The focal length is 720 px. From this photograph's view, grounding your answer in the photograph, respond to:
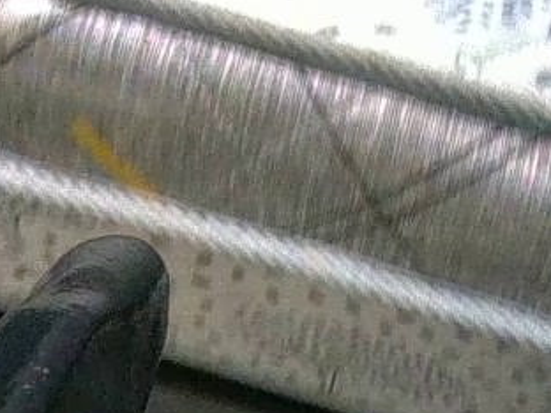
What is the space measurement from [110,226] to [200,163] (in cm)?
4.8

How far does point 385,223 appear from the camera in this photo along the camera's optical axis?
212 millimetres

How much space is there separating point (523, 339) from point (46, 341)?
191mm

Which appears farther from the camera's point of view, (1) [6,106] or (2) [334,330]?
(2) [334,330]

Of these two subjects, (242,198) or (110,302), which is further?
(242,198)

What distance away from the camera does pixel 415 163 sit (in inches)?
7.79

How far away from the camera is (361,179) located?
0.674ft

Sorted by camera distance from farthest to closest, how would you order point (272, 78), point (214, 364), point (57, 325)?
point (214, 364) > point (272, 78) > point (57, 325)

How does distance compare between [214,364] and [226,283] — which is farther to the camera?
[214,364]

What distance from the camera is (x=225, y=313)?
281 millimetres

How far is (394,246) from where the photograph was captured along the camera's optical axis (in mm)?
216

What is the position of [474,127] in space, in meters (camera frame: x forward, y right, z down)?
(0.191, 0.054, -0.021)

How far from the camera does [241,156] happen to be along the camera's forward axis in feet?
0.698

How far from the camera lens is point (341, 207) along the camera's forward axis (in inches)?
8.39

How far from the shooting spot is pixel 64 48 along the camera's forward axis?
209mm

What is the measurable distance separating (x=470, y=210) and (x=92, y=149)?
0.380ft

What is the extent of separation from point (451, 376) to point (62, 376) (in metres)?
0.227

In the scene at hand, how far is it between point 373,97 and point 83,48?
8.2cm

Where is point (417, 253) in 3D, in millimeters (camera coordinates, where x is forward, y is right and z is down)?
(215, 43, 14)

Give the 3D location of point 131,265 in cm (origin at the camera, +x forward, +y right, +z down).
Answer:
(9.2, -1.8, 0.8)

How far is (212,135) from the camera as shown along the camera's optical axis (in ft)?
0.693

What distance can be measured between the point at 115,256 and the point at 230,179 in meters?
0.126

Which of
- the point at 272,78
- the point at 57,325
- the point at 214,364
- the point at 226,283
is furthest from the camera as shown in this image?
the point at 214,364
